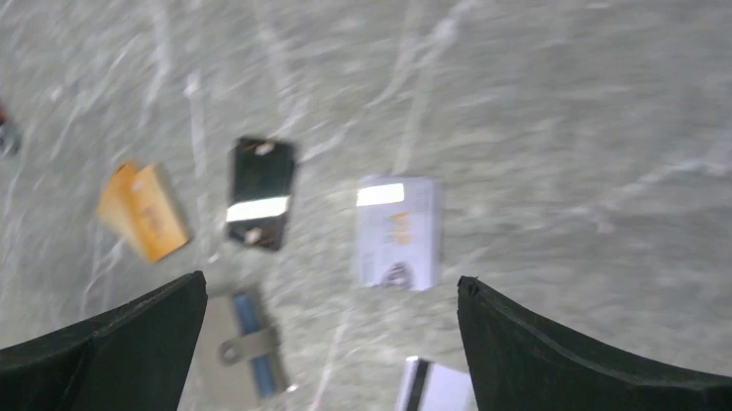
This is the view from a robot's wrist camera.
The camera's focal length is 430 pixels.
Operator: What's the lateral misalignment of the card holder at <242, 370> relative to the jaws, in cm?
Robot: 8.8 cm left, roughly.
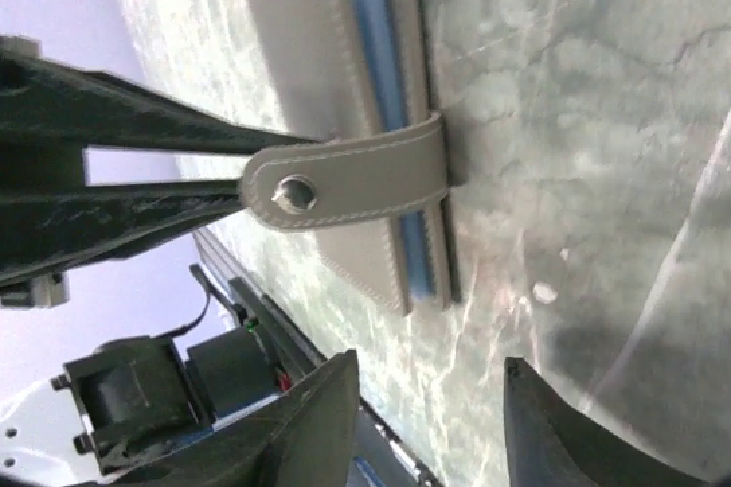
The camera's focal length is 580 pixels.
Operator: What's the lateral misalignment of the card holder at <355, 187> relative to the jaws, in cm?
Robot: 1.8 cm left, roughly.
